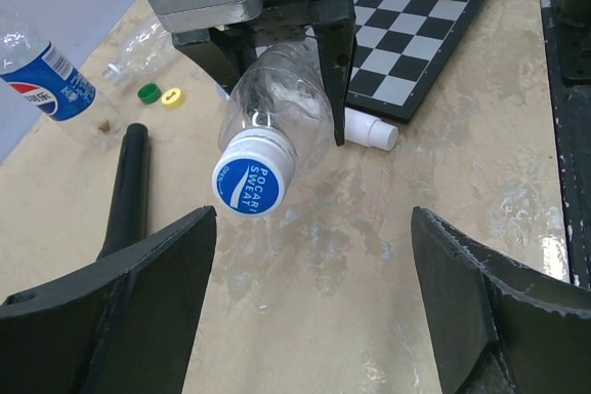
1. If the robot picked up the bottle near (35, 68), which horizontal direction would it need to carry it to reach the yellow cap near (174, 96)?
right
2. Does a forward translation of 61 cm carry the gripper's fingertips past the point level with the bottle near (35, 68)?
yes
